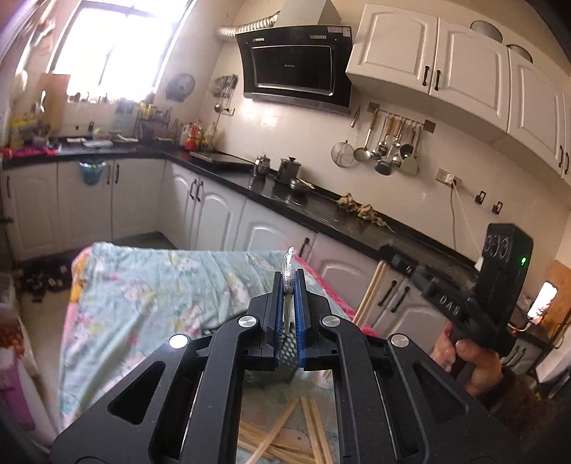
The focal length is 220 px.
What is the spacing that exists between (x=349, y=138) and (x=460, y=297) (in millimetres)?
1321

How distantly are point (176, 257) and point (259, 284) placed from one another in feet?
0.903

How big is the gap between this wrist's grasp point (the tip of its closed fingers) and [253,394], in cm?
34.1

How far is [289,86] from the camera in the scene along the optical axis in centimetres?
127.9

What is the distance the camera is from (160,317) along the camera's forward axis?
0.411 metres

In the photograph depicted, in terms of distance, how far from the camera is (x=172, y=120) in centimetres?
165.3

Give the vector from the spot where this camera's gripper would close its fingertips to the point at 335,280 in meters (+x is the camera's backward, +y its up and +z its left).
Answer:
(-0.735, -0.181, -0.207)

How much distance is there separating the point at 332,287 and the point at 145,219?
1399 mm

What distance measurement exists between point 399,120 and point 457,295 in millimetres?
1299

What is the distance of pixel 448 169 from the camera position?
3.233 ft

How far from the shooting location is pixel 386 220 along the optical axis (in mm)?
1198

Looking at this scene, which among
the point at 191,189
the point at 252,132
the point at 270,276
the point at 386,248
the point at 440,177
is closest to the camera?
the point at 386,248

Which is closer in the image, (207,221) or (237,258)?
(237,258)

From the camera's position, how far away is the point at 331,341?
0.246 feet

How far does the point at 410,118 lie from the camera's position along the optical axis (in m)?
1.045

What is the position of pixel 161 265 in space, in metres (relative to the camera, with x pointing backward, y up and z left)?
(-0.570, -0.111, 0.366)

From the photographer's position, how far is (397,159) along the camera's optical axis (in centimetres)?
110.2

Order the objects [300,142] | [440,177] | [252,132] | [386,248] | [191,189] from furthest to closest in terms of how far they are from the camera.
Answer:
[252,132] → [300,142] → [191,189] → [440,177] → [386,248]

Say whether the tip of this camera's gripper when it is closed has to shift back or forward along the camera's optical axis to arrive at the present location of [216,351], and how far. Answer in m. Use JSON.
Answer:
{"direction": "back", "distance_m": 0.068}

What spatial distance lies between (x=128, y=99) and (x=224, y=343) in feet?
6.873

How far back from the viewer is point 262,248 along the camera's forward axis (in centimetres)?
103.6

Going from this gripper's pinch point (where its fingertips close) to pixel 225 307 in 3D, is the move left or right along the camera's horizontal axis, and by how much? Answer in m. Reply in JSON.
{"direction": "left", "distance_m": 0.150}

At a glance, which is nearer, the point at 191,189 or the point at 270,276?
the point at 270,276

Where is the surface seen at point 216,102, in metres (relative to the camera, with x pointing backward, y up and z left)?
(-1.766, 1.172, 0.644)

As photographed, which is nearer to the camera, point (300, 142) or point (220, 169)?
point (220, 169)

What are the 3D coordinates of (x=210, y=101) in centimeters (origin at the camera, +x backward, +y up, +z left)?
(-180.4, 123.0, 73.2)

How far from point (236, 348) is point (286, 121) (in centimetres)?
161.9
